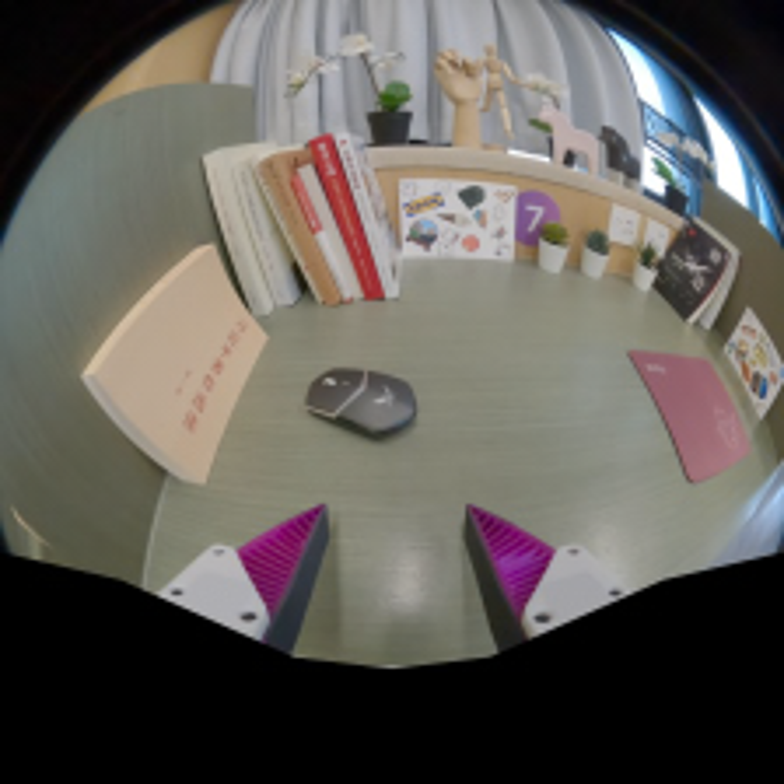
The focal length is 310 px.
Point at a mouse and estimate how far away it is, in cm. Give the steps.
Location: (372, 404)
Edges: (352, 430), (371, 373)
Apparent span = √((371 - 352)² + (430 - 373)²) = 60 px
Real span ≈ 5.3 cm
Depth = focal length × real span / apparent span = 310 × 5.3 / 60 = 27.4 cm
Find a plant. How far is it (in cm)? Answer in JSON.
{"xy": [551, 232], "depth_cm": 44.4}
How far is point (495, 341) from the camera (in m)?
0.351
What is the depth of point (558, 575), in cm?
7.8
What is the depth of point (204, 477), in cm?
24.1
